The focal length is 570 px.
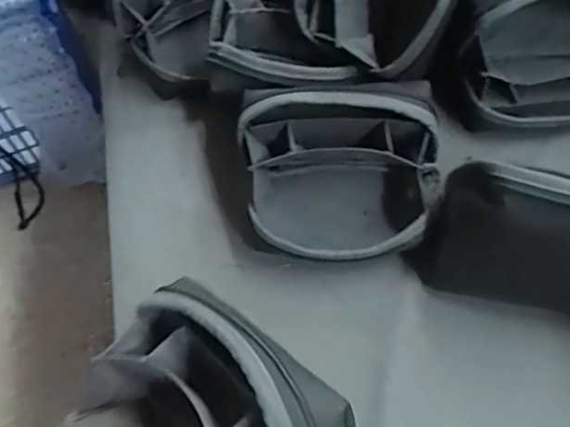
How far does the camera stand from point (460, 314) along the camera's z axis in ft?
1.531

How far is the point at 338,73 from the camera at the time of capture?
1.637ft

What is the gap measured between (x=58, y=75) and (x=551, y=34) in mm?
1260

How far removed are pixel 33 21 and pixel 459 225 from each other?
1.303 m

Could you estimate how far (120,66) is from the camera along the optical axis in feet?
2.287

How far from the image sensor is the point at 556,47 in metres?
0.558

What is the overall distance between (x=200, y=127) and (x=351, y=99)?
21.5 centimetres

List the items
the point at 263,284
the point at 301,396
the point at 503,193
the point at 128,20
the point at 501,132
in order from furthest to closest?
1. the point at 128,20
2. the point at 501,132
3. the point at 263,284
4. the point at 503,193
5. the point at 301,396

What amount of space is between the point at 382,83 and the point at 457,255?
0.155 m

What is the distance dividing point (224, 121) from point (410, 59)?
0.225m

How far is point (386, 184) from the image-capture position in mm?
509

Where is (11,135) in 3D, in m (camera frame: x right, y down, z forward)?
(-0.788, -0.225, 1.694)

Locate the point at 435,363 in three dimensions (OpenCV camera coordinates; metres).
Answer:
(0.125, 0.125, 0.464)

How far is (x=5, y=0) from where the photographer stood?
1372 mm

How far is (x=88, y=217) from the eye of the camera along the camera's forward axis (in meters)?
1.595

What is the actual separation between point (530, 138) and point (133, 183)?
413mm

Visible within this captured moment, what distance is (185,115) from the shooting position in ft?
2.057

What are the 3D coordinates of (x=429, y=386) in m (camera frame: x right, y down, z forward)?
(0.119, 0.142, 0.459)

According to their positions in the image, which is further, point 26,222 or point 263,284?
point 26,222

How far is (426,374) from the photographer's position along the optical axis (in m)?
0.462

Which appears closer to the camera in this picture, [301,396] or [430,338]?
[301,396]

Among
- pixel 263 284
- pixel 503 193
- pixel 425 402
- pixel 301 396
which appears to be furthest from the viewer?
pixel 263 284

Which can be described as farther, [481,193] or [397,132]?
[397,132]
